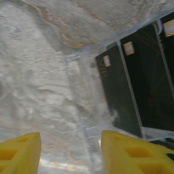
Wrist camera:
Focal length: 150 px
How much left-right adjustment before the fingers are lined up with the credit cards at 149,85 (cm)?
6.8 cm right
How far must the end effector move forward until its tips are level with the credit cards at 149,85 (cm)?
approximately 4.5 cm
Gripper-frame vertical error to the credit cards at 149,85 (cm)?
1.4 cm up
